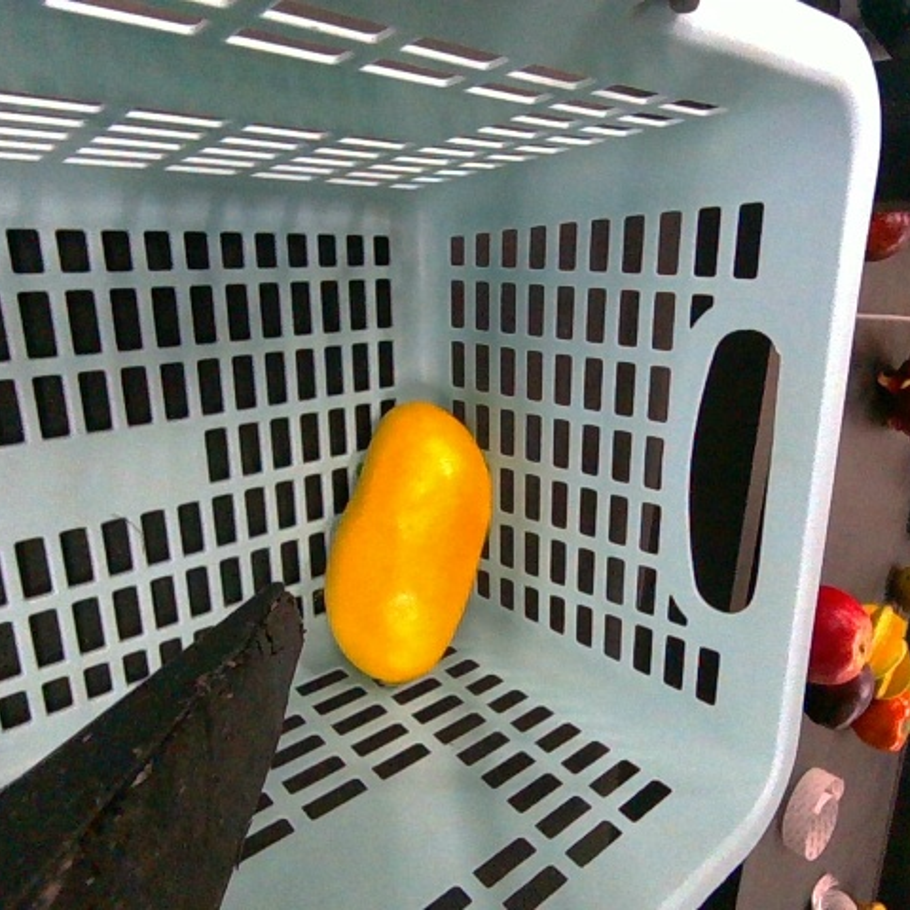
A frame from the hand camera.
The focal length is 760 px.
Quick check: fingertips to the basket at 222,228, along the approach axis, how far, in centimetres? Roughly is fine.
21
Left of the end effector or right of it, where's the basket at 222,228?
left
